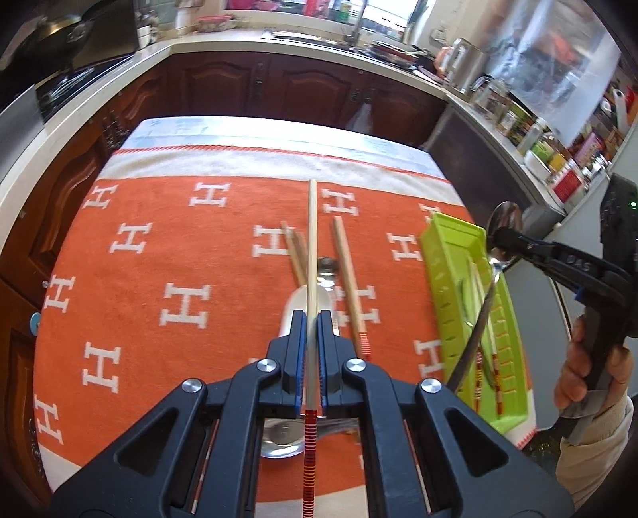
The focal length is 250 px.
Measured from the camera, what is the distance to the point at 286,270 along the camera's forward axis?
25.7 cm

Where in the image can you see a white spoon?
(289, 308)

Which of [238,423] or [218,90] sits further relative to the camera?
[218,90]

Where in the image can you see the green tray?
(451,255)

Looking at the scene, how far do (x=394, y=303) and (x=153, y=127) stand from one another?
0.514 meters

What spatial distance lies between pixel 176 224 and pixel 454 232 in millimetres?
384

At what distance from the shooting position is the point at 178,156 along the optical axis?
319mm

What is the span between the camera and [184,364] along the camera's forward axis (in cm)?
17.8

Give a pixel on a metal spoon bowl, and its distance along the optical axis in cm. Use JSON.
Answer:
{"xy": [281, 436], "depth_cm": 16.2}

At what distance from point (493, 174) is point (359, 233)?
26.79 inches

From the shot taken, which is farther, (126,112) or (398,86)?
(398,86)

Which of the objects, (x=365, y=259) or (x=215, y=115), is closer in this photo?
(x=365, y=259)

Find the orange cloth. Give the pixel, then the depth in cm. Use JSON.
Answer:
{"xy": [160, 259], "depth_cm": 22.6}

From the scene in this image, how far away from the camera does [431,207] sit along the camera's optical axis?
0.390 metres

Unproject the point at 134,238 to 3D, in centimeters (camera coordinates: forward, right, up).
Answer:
(23.0, -20.6, 1.5)

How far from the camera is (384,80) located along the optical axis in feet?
2.410

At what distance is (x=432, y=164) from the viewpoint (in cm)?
50.5

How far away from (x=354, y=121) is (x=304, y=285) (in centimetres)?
85.5

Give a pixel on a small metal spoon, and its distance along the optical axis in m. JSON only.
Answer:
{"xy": [327, 265], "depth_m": 0.261}

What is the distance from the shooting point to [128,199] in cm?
25.5

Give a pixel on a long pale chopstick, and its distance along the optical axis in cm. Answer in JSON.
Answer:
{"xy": [312, 239], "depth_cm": 15.2}

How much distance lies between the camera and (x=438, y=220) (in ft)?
1.030

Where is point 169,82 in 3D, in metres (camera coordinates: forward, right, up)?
(0.600, -0.504, 0.593)
